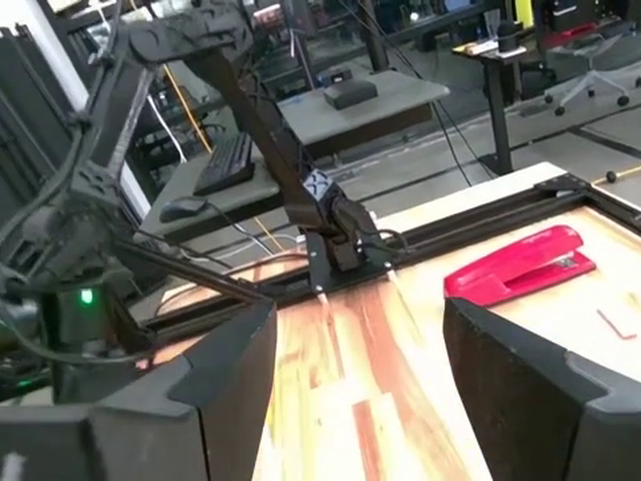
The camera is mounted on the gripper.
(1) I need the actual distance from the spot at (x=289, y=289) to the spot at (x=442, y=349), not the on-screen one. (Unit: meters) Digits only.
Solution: 0.265
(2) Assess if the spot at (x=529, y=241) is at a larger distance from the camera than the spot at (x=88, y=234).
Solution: yes
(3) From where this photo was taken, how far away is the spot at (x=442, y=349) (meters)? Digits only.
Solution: 0.483
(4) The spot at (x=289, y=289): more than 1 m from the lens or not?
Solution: no
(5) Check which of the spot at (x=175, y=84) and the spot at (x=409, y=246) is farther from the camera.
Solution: spot at (x=175, y=84)
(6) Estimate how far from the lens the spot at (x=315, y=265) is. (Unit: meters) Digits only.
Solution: 0.681
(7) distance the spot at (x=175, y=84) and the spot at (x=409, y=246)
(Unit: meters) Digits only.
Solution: 3.190
